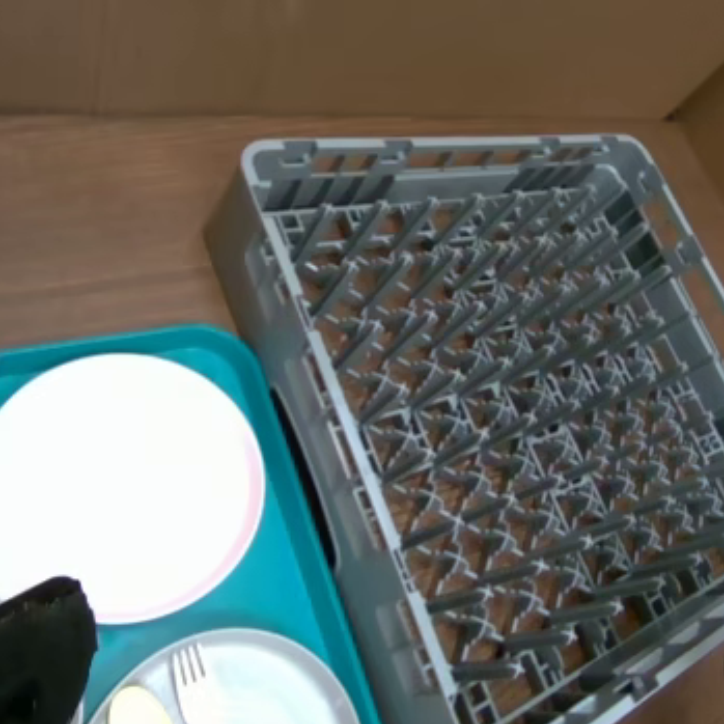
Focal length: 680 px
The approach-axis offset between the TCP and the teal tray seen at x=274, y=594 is 0.30 meters.
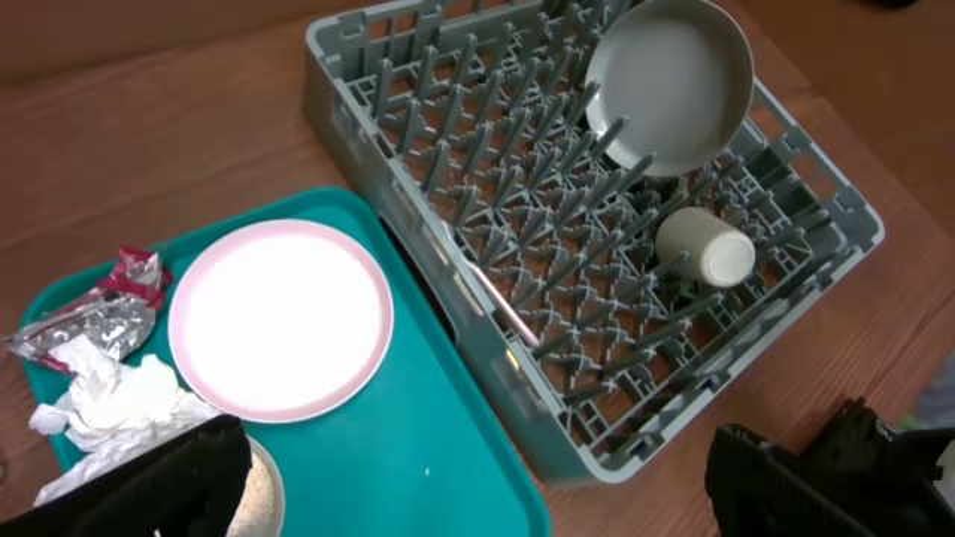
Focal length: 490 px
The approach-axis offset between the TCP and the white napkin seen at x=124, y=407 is 0.21 meters.
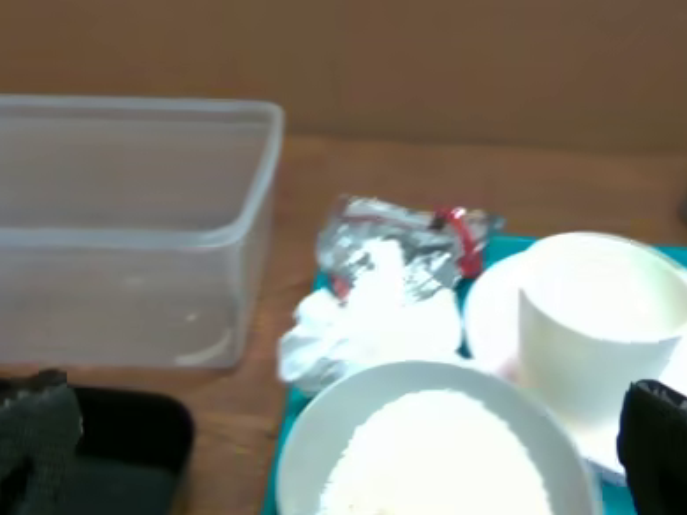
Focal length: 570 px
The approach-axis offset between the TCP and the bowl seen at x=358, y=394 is 0.13 meters.
